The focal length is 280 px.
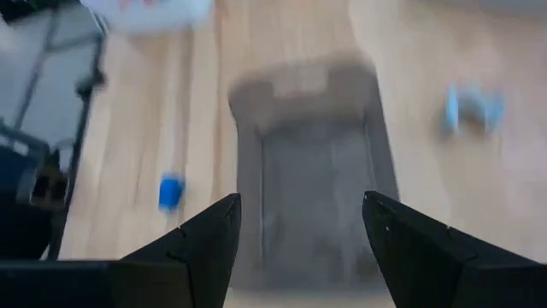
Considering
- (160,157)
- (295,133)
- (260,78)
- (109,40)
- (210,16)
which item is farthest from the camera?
(109,40)

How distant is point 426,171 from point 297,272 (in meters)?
0.16

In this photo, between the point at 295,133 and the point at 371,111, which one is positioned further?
the point at 295,133

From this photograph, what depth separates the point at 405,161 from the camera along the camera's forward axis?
0.927ft

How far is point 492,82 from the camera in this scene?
286 mm

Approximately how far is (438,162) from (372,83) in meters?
0.11

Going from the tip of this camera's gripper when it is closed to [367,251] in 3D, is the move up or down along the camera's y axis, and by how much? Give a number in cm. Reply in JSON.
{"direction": "down", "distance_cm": 7.2}

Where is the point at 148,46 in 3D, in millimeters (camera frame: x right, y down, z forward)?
(-214, -185, 464)

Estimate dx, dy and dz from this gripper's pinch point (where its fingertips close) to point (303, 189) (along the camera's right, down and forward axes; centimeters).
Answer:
(2.1, 1.8, 19.2)

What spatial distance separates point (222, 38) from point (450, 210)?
37.5cm

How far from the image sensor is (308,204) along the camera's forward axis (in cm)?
29.3

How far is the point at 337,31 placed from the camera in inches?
14.45

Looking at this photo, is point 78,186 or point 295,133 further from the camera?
point 78,186

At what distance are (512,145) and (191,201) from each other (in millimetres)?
341

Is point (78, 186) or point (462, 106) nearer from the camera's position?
point (462, 106)

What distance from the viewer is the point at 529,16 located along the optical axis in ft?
0.99

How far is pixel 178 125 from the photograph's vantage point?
384 millimetres

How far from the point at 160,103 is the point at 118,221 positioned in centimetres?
17.4

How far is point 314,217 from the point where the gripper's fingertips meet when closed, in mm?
186

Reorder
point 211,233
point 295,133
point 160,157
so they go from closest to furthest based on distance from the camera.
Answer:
point 211,233 < point 295,133 < point 160,157

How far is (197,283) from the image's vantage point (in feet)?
0.21

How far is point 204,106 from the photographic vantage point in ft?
1.26

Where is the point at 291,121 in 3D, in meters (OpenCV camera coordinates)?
(0.019, -0.041, 0.333)

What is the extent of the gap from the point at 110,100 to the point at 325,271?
411 millimetres

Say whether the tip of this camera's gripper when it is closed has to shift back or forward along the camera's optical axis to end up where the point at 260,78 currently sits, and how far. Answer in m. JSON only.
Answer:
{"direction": "forward", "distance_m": 0.160}

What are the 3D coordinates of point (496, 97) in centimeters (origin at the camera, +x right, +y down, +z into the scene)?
(22.7, -5.9, 28.0)

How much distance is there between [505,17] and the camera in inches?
12.16
